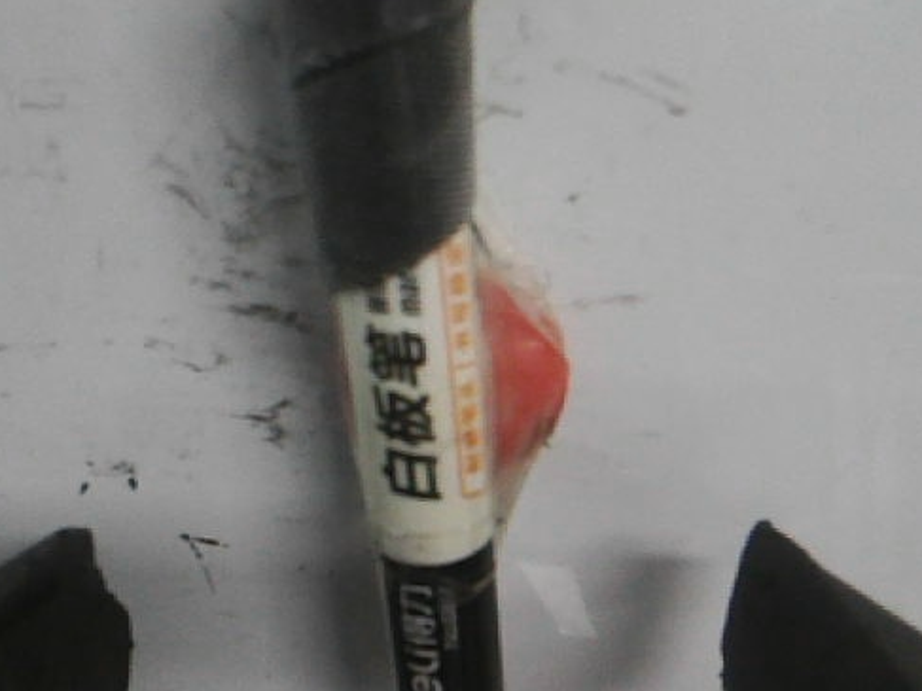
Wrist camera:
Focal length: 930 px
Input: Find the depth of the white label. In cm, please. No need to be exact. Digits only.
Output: 10
